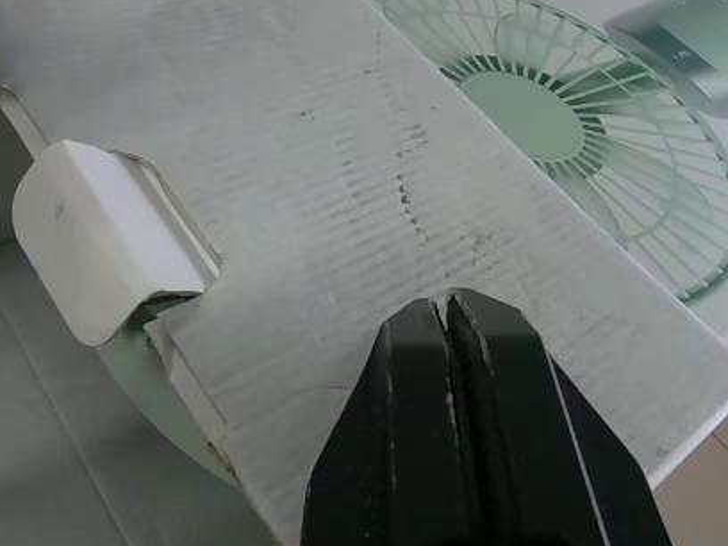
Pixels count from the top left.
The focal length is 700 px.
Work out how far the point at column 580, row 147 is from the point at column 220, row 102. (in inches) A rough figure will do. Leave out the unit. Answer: 3
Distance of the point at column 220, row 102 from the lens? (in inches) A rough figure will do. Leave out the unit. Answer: 5
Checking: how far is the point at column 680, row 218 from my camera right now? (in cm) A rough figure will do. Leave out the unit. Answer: 14
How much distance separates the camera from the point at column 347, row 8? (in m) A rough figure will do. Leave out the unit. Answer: 0.15
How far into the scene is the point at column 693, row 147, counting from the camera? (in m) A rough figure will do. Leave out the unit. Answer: 0.16
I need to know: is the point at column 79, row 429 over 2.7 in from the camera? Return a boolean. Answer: True
